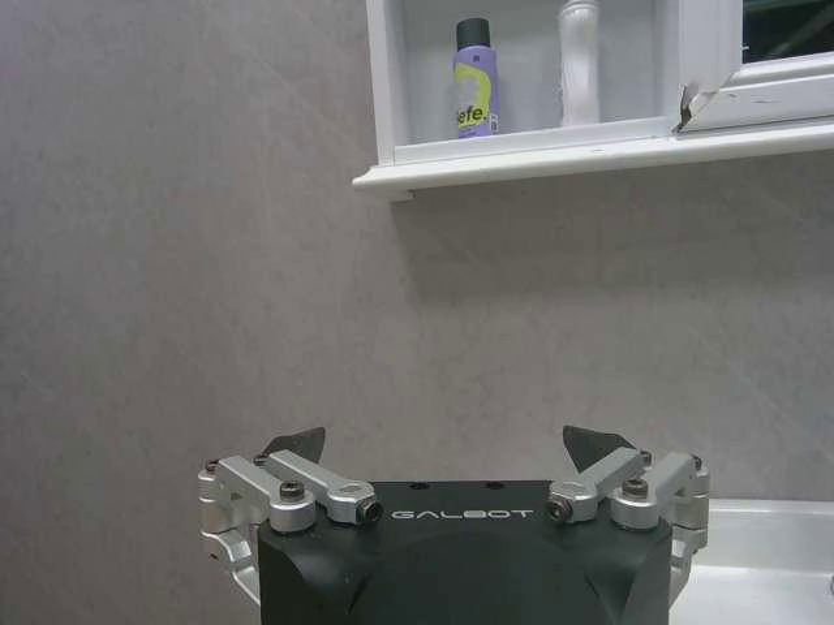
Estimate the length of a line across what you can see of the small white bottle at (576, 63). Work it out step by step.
True span ≈ 3.4 cm
Endpoints: (562, 63), (598, 63)
Span in the image = 598 − 562 = 36 px
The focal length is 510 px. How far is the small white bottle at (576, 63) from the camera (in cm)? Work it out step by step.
Distance from the camera = focal length × true span ÷ span in the image = 510 × 3.4 ÷ 36 = 48.2 cm
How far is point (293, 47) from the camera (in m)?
0.601
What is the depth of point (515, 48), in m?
0.548
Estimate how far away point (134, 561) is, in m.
0.753
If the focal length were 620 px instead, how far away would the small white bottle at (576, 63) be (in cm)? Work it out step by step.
Distance from the camera = focal length × true span ÷ span in the image = 620 × 3.4 ÷ 36 = 58.6 cm
